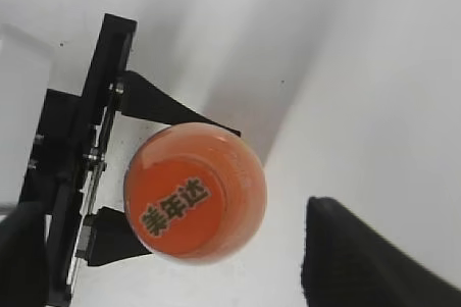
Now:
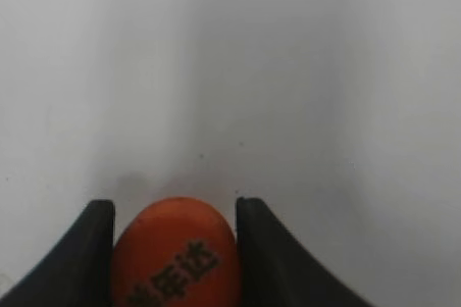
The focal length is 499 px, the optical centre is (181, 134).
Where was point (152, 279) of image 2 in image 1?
moved
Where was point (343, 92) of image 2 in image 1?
out of view
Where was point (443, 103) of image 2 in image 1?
out of view
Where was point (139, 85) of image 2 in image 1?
[437, 224]
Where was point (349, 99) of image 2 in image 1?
out of view
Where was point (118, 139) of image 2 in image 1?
[420, 241]
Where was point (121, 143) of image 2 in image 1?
[421, 243]
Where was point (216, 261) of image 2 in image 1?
moved
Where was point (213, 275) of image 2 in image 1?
moved
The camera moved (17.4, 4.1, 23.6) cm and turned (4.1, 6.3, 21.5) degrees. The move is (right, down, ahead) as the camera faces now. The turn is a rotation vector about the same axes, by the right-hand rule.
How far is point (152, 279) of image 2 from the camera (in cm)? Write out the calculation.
Match in image 1: it moved, so can't triangulate
Estimated depth ≈ 10.7 cm
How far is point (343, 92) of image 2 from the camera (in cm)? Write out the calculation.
Match in image 1: out of view, so can't triangulate
Estimated depth ≈ 14.5 cm
